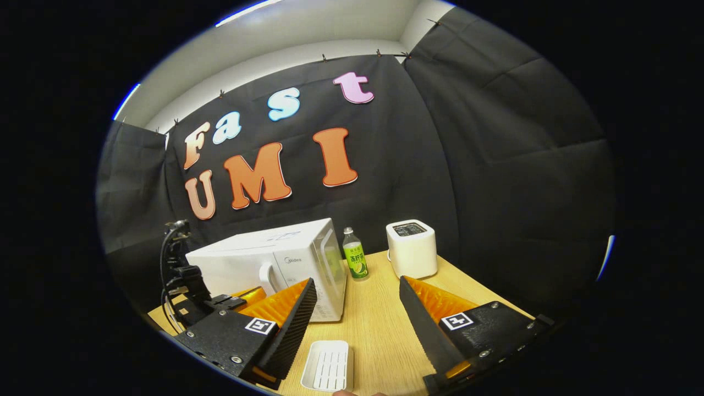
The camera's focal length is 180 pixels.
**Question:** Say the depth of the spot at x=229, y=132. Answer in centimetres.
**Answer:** Around 78.4 cm

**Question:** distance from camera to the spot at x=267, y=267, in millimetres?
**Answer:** Around 301 mm

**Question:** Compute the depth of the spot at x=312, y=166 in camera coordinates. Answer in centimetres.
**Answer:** Around 84.1 cm

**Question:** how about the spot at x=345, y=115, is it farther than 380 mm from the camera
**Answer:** Yes

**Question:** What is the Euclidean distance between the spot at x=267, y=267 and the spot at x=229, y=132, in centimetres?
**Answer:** Around 97.8 cm

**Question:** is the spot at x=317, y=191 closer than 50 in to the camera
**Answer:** Yes

